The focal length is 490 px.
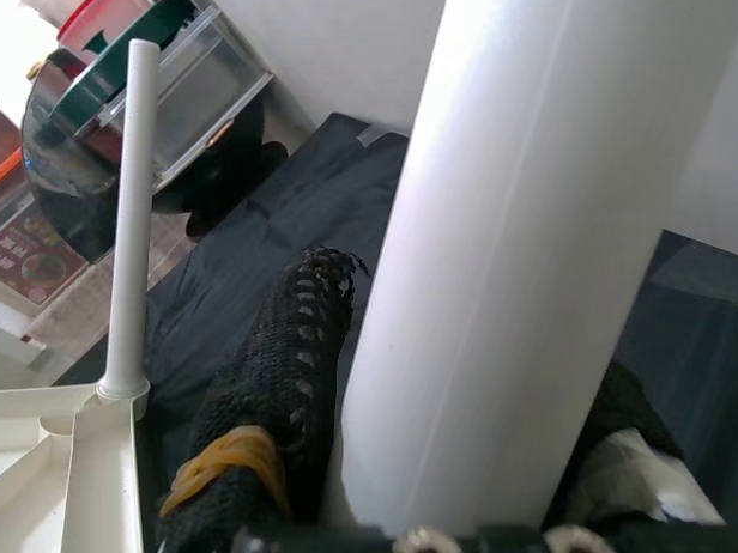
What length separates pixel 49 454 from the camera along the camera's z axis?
0.465 m

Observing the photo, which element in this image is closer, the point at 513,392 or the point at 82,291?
the point at 513,392

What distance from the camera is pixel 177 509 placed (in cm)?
6.9

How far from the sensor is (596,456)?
2.84 inches

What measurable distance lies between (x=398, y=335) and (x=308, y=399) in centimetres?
1.5

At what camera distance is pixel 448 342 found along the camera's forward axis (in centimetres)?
6.6

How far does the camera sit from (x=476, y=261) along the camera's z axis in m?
0.064

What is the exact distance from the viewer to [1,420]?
1.600ft

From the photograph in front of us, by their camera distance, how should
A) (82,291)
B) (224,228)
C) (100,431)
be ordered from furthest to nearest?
(82,291) → (224,228) → (100,431)

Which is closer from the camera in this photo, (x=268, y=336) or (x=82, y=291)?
(x=268, y=336)

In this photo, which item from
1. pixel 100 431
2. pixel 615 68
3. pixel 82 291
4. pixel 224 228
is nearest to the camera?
pixel 615 68

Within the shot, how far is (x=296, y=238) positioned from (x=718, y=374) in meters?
0.465

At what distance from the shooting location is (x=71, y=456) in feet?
1.481

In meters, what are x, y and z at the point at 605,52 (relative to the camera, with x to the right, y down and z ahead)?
(0.027, -0.025, 0.054)

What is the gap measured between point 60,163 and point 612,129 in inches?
49.20

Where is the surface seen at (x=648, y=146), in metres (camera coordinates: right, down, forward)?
(0.034, -0.016, 0.058)

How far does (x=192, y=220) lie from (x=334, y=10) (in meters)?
0.573

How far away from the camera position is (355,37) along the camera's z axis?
57.1cm

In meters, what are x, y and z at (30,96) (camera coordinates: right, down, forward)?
(-0.702, -0.374, 0.993)

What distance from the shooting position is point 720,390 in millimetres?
231

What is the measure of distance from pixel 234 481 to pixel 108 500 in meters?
0.430

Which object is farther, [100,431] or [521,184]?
[100,431]

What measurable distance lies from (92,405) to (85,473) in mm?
89
